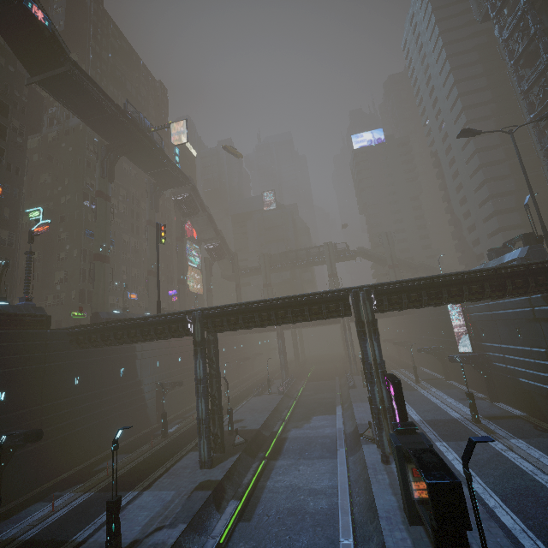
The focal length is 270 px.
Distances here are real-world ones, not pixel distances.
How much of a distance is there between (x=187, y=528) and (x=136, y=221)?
51.9m

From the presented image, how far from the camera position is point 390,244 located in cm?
6494

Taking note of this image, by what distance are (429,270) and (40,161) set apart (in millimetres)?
78684

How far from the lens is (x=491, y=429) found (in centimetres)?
2216

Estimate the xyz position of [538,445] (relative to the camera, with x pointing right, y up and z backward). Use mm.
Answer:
(18046, -11728, -18719)

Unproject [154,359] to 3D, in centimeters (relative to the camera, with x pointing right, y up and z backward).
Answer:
(-1605, -1145, -3681)

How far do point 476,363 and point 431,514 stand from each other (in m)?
24.8

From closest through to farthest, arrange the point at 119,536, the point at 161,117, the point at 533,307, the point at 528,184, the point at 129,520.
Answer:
the point at 119,536
the point at 129,520
the point at 533,307
the point at 528,184
the point at 161,117

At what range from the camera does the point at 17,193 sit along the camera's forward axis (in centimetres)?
3378

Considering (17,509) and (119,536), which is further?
(17,509)

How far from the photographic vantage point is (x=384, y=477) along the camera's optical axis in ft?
55.9

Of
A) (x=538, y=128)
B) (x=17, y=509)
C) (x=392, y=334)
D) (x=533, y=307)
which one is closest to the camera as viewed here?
(x=17, y=509)

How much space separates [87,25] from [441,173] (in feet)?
249

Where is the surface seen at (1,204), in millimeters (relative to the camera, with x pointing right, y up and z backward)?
(-30264, 7744, -30406)

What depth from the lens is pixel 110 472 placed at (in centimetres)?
2233

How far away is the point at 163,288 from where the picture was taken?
5881 centimetres

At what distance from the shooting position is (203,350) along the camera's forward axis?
74.3ft

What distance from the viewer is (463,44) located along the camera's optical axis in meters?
53.3

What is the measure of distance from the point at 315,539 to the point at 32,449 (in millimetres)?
21762

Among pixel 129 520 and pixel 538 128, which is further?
pixel 538 128

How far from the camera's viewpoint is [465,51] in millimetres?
53469

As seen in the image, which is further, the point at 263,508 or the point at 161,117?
the point at 161,117

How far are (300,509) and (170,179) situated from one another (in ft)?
161
